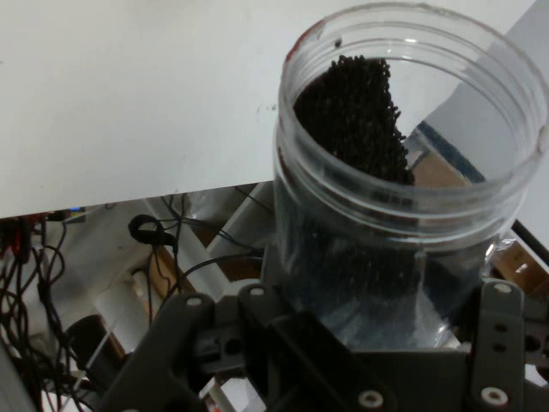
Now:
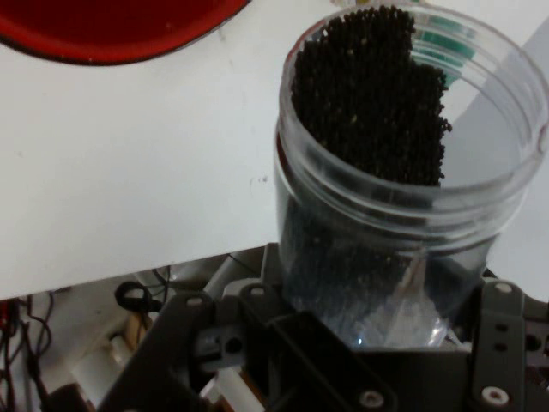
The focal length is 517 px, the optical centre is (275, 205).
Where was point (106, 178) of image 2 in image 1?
[98, 94]
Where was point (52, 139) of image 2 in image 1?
[34, 44]
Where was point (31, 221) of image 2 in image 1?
[19, 135]
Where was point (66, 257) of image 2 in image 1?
[61, 177]
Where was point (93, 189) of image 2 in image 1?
[85, 105]
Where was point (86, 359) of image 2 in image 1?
[108, 291]
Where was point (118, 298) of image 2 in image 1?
[132, 231]
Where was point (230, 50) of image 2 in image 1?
out of view
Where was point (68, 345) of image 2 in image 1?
[90, 278]
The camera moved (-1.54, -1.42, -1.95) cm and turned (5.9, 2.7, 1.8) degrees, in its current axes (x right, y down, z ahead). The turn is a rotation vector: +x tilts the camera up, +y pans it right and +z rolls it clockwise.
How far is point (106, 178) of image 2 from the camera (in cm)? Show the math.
Match in image 1: (98, 94)
Lens distortion: small
With the camera's turn undone = (98, 94) rotated by (-5.9, -2.7, -1.8) degrees = (71, 153)
Disparity in x = 71 − 106 = -35 px
Pixels from centre = 71 − 275 = -204 px
Depth = (focal length × move right − pixels from centre × move ahead) / disparity = (517 × (-1.54) − (-204) × (-1.95)) / (-35) = (-796.18 − 397.8) / (-35) = -1193.98 / (-35) = 34.1 cm
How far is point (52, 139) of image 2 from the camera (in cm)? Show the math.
Match in image 1: (34, 44)
Lens distortion: small
With the camera's turn undone = (34, 44) rotated by (-5.9, -2.7, -1.8) degrees = (6, 106)
Disparity in x = 6 − 52 = -46 px
Pixels from centre = 6 − 275 = -269 px
Depth = (focal length × move right − pixels from centre × move ahead) / disparity = (517 × (-1.54) − (-269) × (-1.95)) / (-46) = (-796.18 − 524.55) / (-46) = -1320.73 / (-46) = 28.7 cm
